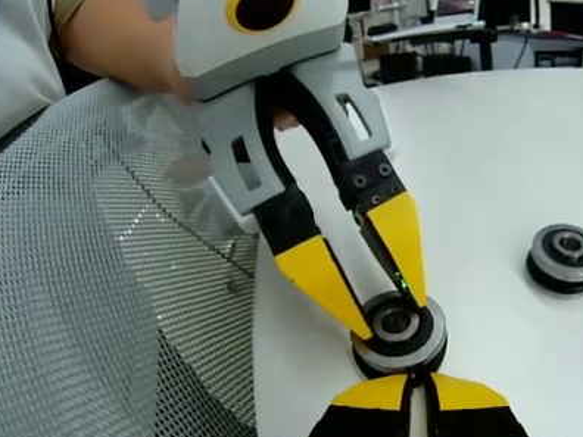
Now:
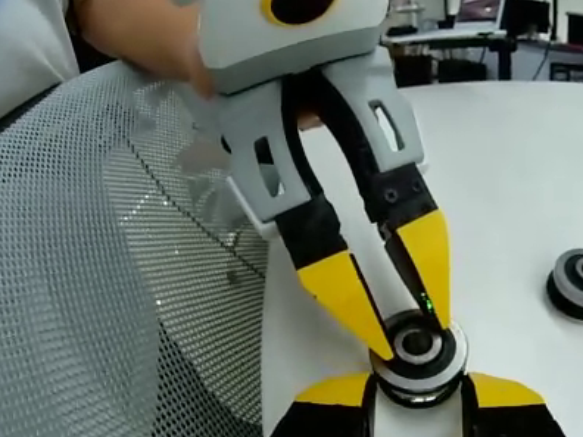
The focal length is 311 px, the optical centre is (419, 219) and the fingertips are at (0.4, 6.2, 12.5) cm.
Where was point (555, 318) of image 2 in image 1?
[535, 293]
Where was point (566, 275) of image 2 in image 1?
[543, 251]
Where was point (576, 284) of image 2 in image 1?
[554, 259]
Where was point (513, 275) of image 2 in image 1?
[492, 252]
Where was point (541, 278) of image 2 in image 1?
[520, 254]
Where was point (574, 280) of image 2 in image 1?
[552, 254]
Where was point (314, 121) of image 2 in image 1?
[291, 120]
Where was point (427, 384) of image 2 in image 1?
[406, 361]
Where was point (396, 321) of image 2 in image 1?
[375, 303]
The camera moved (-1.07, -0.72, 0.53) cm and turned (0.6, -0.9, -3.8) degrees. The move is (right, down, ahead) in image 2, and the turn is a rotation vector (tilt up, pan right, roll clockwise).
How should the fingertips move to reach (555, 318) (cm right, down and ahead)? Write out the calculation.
In image 1: (535, 293)
Lens distortion: too large to triangulate
Depth by eye ~ 14.7 cm
Right of the camera ~ 7.2 cm
Down from the camera ~ 5.2 cm
From the fingertips = (right, down, depth) - fingertips = (7.2, 5.2, 14.7) - (0.4, 6.2, 12.5) = (6.8, -1.0, 2.2) cm
Would closing now pinch that exact spot? no
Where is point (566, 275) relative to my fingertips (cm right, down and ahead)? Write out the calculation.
In image 1: (543, 251)
Lens distortion: too large to triangulate
Depth by eye ~ 14.7 cm
Right of the camera ~ 7.6 cm
Down from the camera ~ 2.9 cm
From the fingertips = (right, down, depth) - fingertips = (7.6, 2.9, 14.7) - (0.4, 6.2, 12.5) = (7.2, -3.3, 2.2) cm
Would closing now pinch that exact spot? no
